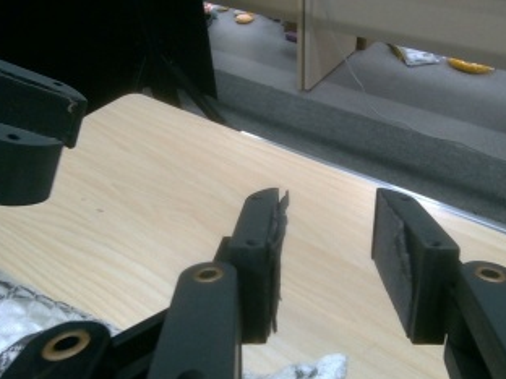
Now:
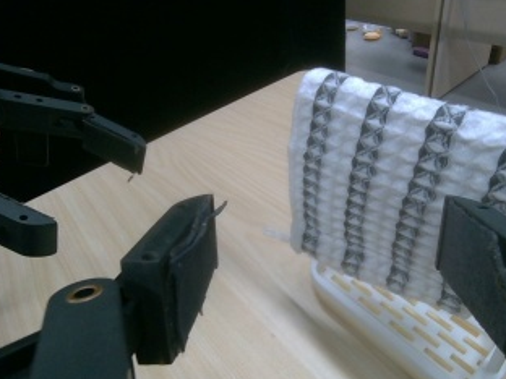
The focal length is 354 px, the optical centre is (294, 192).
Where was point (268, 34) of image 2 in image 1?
[113, 25]
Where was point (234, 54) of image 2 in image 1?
[71, 50]
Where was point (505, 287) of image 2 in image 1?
on the gripper
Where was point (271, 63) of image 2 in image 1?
[124, 58]
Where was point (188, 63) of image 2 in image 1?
hidden
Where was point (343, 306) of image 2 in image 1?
out of view
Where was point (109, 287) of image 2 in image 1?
on the gripper
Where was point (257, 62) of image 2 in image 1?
[104, 58]
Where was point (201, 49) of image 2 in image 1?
[21, 46]
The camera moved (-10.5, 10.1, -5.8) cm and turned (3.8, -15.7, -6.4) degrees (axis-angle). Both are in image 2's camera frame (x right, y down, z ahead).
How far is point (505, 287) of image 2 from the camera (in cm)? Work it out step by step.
In image 1: it moves with the camera, so can't triangulate
Estimated depth: about 7.2 cm
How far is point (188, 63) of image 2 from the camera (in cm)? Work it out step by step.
In image 1: hidden, so can't triangulate
Estimated depth: about 128.9 cm
